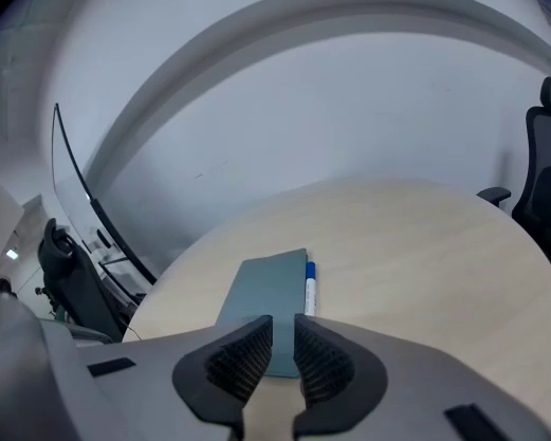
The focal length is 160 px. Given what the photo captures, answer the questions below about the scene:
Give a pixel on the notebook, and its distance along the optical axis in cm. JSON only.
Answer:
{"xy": [270, 285], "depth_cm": 26.4}

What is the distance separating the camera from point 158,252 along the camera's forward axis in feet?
4.08

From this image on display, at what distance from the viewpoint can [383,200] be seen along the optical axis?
0.38 meters

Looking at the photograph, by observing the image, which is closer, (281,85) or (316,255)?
(316,255)

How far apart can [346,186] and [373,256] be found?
14.84 inches

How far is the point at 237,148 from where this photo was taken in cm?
72.9

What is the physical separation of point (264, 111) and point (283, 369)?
2.655ft

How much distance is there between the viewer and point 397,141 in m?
0.57

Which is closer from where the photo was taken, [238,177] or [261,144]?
[261,144]

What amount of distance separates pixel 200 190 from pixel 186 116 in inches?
15.74

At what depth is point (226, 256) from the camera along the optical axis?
17.22 inches

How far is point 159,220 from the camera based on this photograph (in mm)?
1050

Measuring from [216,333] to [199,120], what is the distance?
0.89 m

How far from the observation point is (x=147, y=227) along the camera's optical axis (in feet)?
3.67

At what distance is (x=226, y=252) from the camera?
459 millimetres

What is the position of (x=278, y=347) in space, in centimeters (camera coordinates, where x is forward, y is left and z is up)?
(16.3, -0.3, -15.6)

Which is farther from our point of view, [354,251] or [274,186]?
[274,186]

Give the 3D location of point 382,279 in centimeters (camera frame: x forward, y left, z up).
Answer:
(19.5, -15.5, -8.4)

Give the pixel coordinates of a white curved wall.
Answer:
(364, 91)
